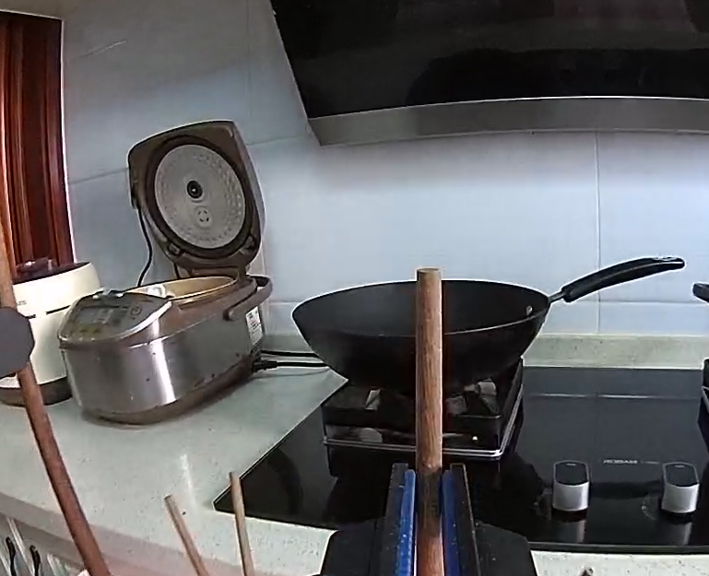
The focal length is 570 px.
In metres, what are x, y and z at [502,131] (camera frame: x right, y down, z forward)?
(0.212, -0.234, 0.796)

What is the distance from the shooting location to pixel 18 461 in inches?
27.31

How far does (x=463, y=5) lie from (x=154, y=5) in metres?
0.74

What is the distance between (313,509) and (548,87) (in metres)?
0.62

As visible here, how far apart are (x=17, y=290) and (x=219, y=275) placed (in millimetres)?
381

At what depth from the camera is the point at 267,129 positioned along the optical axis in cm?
103.0

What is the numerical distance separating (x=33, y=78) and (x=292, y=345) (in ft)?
3.10

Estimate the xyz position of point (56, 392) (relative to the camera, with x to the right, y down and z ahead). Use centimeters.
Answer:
(-54.1, 17.2, 91.4)

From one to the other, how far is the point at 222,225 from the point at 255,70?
0.988 ft

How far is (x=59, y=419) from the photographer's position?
848 millimetres

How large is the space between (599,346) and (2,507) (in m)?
0.93

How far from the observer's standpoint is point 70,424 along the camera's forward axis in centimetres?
82.3

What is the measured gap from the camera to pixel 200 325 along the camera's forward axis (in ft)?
2.69

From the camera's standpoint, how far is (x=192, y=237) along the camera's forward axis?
3.394ft

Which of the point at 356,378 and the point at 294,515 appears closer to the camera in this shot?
the point at 294,515

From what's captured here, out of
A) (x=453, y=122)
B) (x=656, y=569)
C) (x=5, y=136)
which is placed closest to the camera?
(x=656, y=569)

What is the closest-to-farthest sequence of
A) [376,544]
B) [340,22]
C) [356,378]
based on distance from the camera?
[376,544] < [356,378] < [340,22]

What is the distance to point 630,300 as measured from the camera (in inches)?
33.41

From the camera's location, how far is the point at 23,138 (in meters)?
1.22

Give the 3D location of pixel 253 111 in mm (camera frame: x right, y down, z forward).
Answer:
(-196, -333, 1034)

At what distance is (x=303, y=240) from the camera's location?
41.22 inches

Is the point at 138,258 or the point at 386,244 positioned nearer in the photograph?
the point at 386,244

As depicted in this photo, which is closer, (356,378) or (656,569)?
(656,569)
